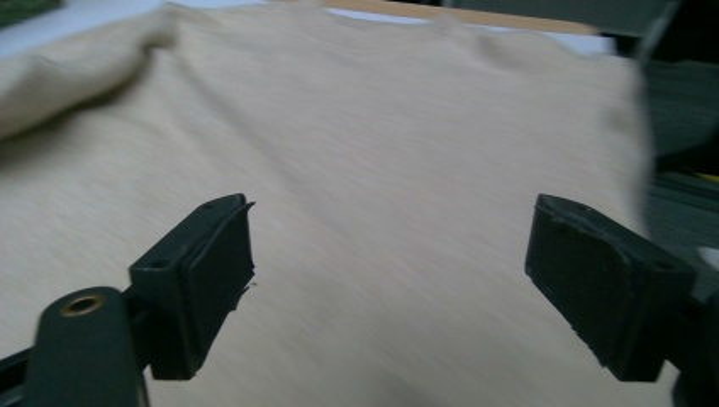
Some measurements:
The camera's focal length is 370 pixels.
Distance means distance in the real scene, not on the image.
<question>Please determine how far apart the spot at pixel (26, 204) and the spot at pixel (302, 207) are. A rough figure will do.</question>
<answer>approx. 16 cm</answer>
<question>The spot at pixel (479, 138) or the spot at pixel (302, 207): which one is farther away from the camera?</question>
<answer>the spot at pixel (479, 138)</answer>
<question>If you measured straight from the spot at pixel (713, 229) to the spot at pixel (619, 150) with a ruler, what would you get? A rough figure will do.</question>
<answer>approx. 115 cm</answer>
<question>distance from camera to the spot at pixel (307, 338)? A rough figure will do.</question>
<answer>approx. 14 cm</answer>
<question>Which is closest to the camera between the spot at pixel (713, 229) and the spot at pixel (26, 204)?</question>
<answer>the spot at pixel (26, 204)</answer>
